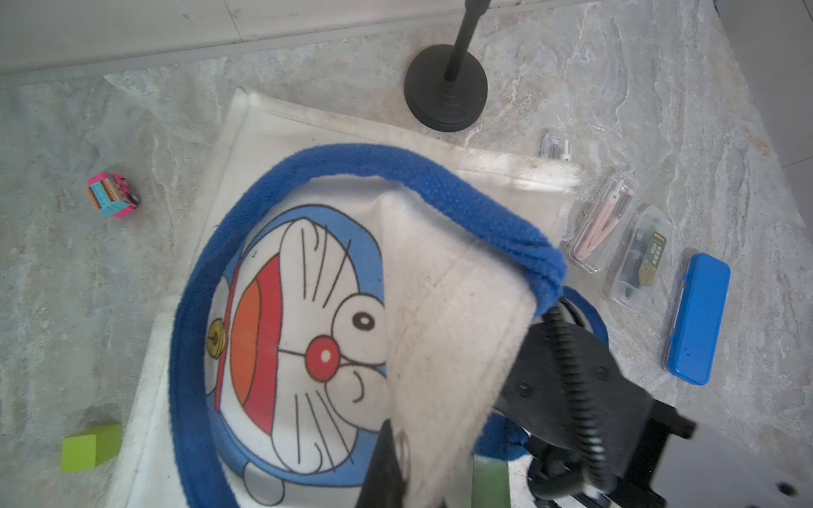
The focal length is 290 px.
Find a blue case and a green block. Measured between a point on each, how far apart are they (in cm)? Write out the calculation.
Blue case: pixel (692, 344), depth ~ 35.4 cm
Green block: pixel (89, 448), depth ~ 26.7 cm
Gap across the image ~ 66.3 cm
Depth gap = 35.4 - 26.7 = 8.7 cm
Distance = sqrt(gap across the image**2 + depth gap**2) = sqrt(66.3**2 + 8.7**2) = 66.9 cm
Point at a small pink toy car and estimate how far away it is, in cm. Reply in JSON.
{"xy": [114, 200], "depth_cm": 29.8}
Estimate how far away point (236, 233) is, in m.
0.152
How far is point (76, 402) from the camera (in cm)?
29.5
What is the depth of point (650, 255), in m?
0.366
